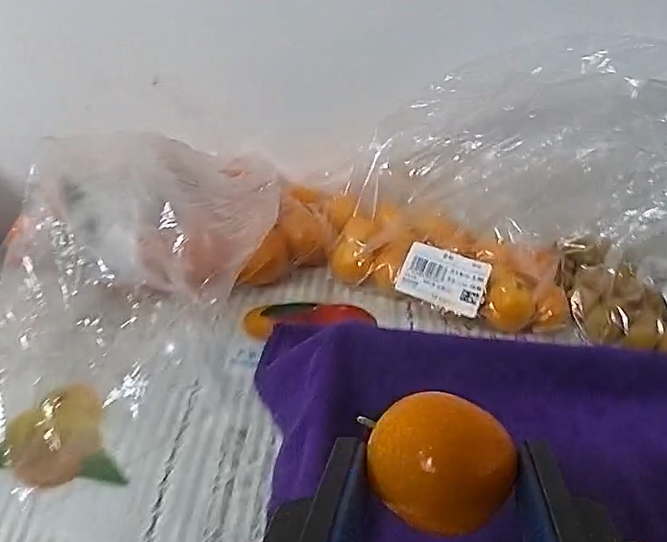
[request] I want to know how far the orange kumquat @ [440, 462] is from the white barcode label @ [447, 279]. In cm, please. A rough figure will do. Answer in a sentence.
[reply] distance from the orange kumquat @ [440, 462] to the white barcode label @ [447, 279] is roughly 27 cm
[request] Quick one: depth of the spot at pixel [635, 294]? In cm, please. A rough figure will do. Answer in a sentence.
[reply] From the viewpoint of this photo, the spot at pixel [635, 294] is 34 cm away.
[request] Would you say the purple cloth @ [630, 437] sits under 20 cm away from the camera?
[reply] No.
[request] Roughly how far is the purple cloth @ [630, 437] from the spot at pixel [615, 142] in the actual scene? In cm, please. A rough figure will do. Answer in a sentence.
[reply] The purple cloth @ [630, 437] and the spot at pixel [615, 142] sit about 22 cm from each other.
